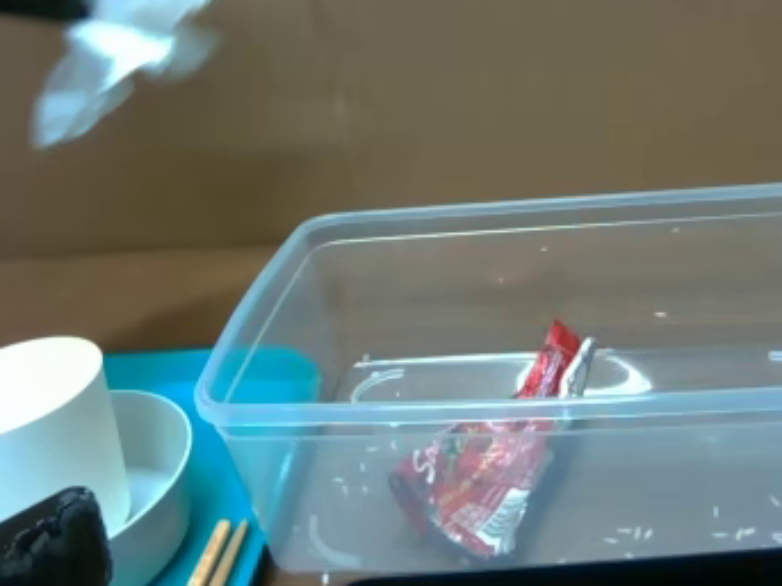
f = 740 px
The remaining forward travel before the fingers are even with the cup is one hundred fifty-nine millimetres.
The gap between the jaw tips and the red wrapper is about two hundred one millimetres.
